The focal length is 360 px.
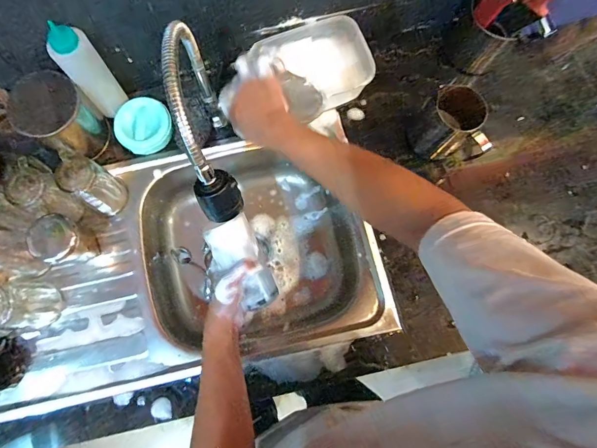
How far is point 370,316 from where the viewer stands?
621mm

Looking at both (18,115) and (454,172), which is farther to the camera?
(454,172)

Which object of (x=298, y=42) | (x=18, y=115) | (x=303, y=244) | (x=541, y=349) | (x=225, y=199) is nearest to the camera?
(x=541, y=349)

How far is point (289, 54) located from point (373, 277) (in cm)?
43.5

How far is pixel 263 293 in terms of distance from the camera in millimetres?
519

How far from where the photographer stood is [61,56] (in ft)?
1.659

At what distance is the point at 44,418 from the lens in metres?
0.555

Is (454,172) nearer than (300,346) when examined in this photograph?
No

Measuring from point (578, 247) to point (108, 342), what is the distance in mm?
818

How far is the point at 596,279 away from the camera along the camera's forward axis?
0.669m

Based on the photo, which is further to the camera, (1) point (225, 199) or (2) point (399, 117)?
(2) point (399, 117)

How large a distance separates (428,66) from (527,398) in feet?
2.171

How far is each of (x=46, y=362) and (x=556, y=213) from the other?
0.910 m

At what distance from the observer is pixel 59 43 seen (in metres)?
0.474

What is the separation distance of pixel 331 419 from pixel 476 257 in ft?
1.184

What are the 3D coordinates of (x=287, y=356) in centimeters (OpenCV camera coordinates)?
(-2.1, 21.8, 58.9)

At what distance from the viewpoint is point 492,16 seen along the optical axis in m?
0.617

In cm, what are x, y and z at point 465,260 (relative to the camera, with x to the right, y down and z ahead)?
(14.3, 3.2, 32.7)

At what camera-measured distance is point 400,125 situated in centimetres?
70.4

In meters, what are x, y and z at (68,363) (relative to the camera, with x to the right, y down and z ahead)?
(-0.384, 0.233, 0.560)

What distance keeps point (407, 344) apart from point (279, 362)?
8.34 inches

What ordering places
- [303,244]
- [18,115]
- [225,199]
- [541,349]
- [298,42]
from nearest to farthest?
[541,349] < [225,199] < [18,115] < [298,42] < [303,244]

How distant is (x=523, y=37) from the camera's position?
616 mm
